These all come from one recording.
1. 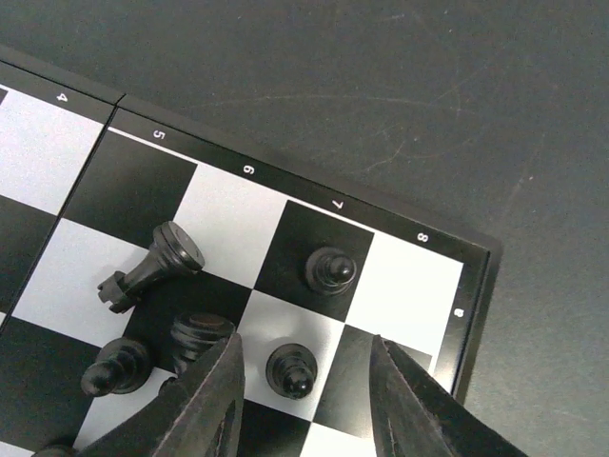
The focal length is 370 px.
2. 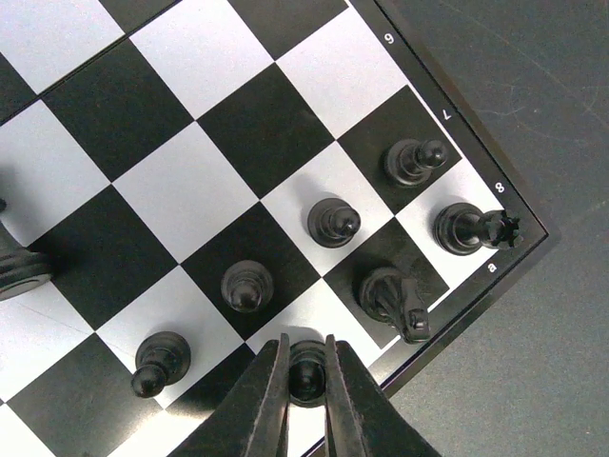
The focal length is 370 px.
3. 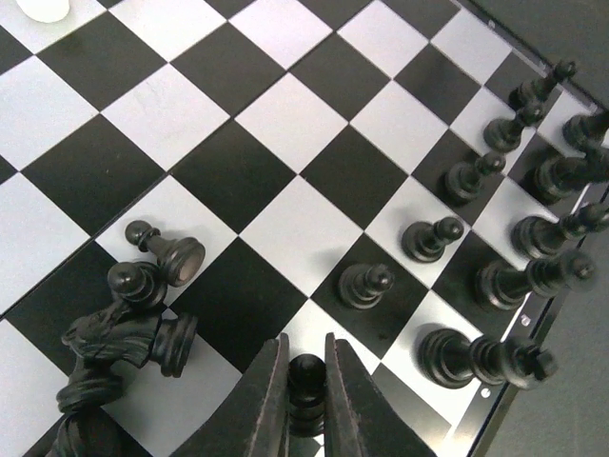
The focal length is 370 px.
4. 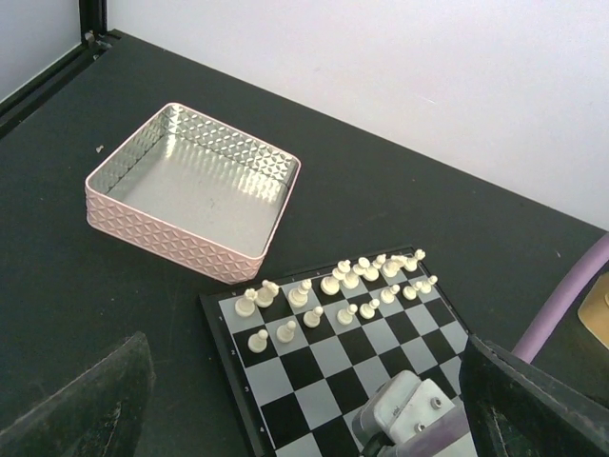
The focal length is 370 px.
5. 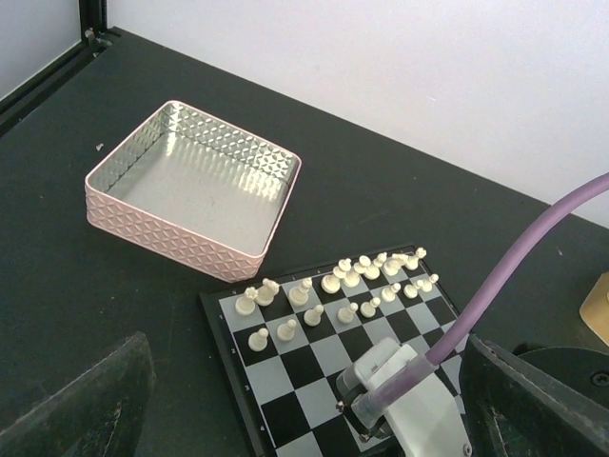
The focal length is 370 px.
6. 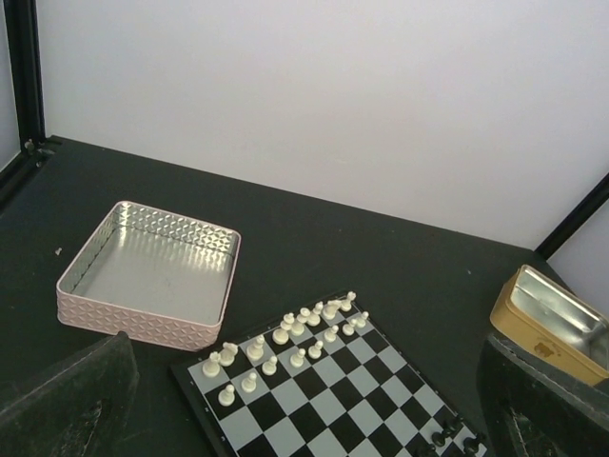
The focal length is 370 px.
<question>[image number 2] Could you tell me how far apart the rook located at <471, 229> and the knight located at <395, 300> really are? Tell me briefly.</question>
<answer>The distance is about 3.3 cm.</answer>
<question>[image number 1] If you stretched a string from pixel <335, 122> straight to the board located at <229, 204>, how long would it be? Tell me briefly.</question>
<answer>Around 5.7 cm, point to point.</answer>
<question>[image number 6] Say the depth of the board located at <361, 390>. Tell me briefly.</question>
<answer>43.9 cm, roughly.</answer>
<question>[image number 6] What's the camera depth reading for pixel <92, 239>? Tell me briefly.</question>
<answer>43.7 cm or so.</answer>
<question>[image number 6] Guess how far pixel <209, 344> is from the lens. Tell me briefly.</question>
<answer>That's 42.0 cm.</answer>
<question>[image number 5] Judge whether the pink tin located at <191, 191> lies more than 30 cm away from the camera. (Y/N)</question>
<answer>Y</answer>
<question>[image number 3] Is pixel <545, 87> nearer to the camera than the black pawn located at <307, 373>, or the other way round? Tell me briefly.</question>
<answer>Closer: the black pawn located at <307, 373></answer>
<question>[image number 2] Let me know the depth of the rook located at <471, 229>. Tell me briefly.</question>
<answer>11.1 cm.</answer>
